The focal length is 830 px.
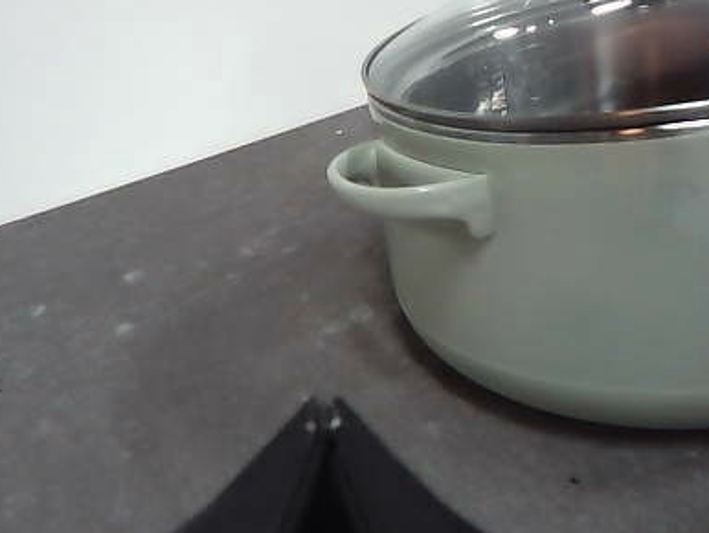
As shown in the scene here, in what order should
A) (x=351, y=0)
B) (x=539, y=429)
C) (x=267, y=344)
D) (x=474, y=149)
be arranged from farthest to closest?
(x=351, y=0) > (x=267, y=344) > (x=539, y=429) > (x=474, y=149)

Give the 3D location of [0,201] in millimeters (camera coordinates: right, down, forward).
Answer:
(-309, -57, 720)

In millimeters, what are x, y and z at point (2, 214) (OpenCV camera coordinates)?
(-309, -46, 724)

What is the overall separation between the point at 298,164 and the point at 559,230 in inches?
16.72

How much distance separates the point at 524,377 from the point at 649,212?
0.290 feet

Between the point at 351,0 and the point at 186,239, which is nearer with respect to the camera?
the point at 186,239

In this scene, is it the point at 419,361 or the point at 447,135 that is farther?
the point at 419,361

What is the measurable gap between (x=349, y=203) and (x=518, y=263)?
6.5cm

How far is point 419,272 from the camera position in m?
0.36

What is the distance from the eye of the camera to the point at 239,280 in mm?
531

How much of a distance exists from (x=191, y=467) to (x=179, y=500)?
0.069ft

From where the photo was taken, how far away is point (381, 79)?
37.0cm

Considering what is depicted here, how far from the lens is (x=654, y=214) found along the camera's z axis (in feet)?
0.90

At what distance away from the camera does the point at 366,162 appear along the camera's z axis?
1.131ft

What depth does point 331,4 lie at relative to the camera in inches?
30.44

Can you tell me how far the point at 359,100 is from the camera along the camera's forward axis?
2.699ft

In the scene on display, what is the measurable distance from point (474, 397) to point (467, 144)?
5.33 inches

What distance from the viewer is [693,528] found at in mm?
297

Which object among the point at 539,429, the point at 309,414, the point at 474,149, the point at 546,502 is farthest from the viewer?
the point at 539,429

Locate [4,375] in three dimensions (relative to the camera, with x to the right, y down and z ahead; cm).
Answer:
(-20.5, 6.4, 48.3)

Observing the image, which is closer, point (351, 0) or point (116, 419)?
point (116, 419)

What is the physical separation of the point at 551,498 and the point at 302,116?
1.810 ft

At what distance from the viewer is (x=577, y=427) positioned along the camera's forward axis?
1.158 feet
